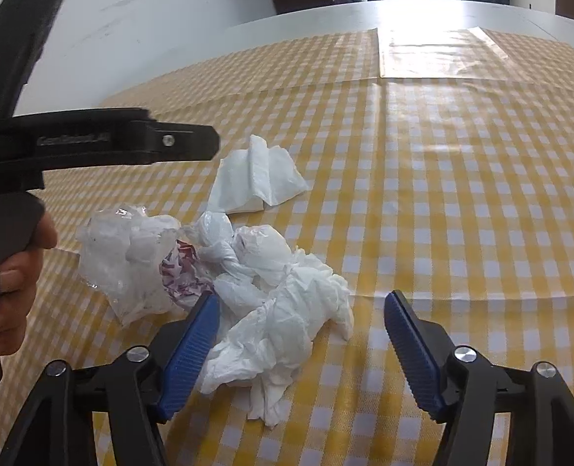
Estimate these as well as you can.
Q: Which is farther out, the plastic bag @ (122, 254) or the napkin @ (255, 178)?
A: My answer is the napkin.
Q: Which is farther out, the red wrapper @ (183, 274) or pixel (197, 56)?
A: My answer is pixel (197, 56).
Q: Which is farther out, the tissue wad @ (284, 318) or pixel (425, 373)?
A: My answer is the tissue wad @ (284, 318).
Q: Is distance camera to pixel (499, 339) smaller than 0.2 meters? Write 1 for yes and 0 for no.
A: 1
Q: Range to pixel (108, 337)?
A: Around 19 centimeters.
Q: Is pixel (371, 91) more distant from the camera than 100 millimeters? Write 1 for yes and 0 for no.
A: 1
